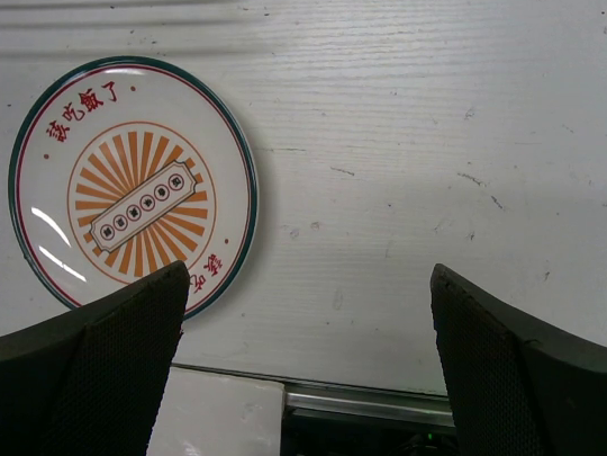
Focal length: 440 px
**At what distance from the camera does the spot at (418,376) appear? Tell me briefly.**
About 11.2 inches.

**What depth does the camera see the spot at (532,163) at? Tell me briefly.**
10.1 inches or so.

**The spot at (91,64) is how far from the spot at (418,376)? Tell me briefly.**
Approximately 11.8 inches.

**Which is the far one, the spot at (571,322) or the spot at (495,377)? Answer in a sentence.**
The spot at (571,322) is the more distant one.

**I need the actual distance from the spot at (532,163) to the spot at (396,432), not the on-screen one. Tell me briefly.**
About 7.6 inches apart.

**distance from camera to the spot at (91,64)? Tell me briefly.**
11.7 inches or so.

**the depth at the spot at (396,432)? Tell me briefly.**
Maybe 11.3 inches.

